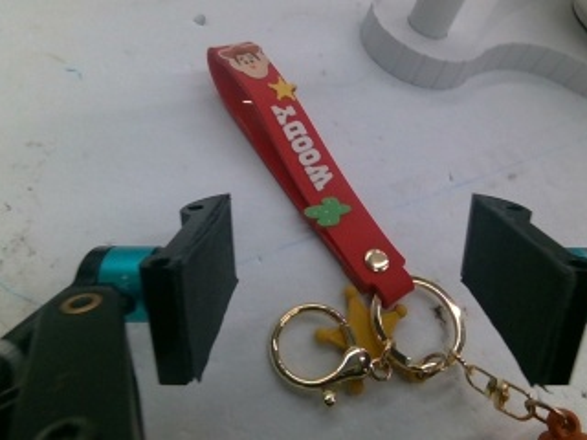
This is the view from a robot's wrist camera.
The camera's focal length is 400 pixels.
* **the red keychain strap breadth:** 20mm
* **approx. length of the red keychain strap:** 105mm
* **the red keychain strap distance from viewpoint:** 136mm
